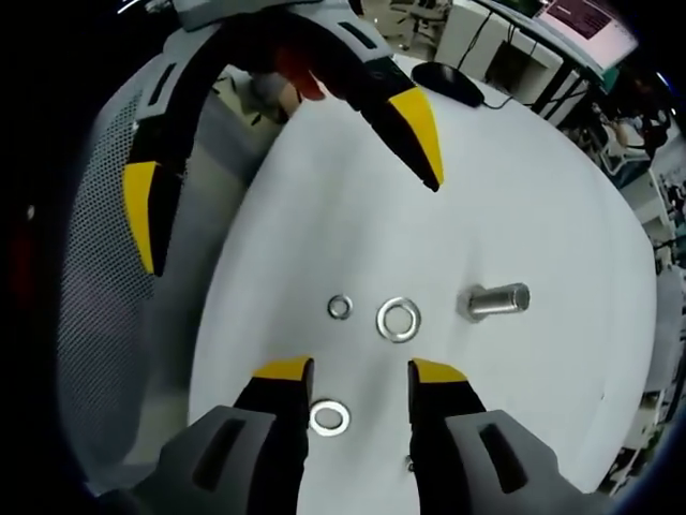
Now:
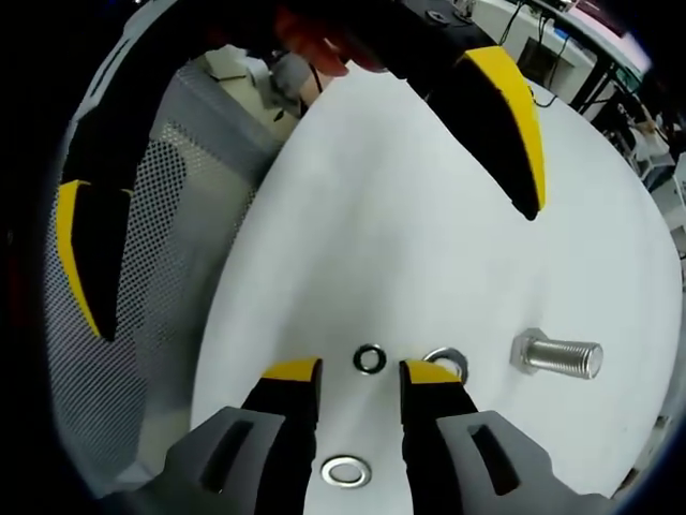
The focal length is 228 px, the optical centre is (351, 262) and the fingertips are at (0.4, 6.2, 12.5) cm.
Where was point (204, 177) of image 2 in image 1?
[201, 171]
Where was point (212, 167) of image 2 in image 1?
[208, 163]
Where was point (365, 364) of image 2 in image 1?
[336, 310]
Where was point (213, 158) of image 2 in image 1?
[209, 155]
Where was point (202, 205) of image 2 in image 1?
[201, 197]
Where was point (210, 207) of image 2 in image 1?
[208, 199]
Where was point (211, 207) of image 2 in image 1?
[207, 198]
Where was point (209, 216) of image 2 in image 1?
[207, 206]
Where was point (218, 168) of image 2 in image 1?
[212, 164]
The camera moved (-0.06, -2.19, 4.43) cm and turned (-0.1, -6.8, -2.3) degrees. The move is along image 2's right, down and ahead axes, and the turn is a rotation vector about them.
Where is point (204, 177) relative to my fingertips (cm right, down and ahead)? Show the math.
Same point in image 1: (201, 171)
Lens distortion: too large to triangulate
Estimated depth ≈ 13.7 cm
Right of the camera ≈ -11.1 cm
Down from the camera ≈ -6.4 cm
Offset = (right, down, depth) − fingertips = (-11.1, -6.4, 13.7) − (0.4, 6.2, 12.5) = (-11.5, -12.6, 1.2) cm
Would closing now pinch that exact spot? no
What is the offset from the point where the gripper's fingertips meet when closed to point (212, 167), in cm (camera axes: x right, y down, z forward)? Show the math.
Same point in image 1: (208, 163)
Lens distortion: too large to triangulate
Estimated depth ≈ 13.9 cm
Right of the camera ≈ -10.5 cm
Down from the camera ≈ -7.2 cm
Offset = (right, down, depth) − fingertips = (-10.5, -7.2, 13.9) − (0.4, 6.2, 12.5) = (-10.9, -13.4, 1.4) cm
Would closing now pinch that exact spot? no
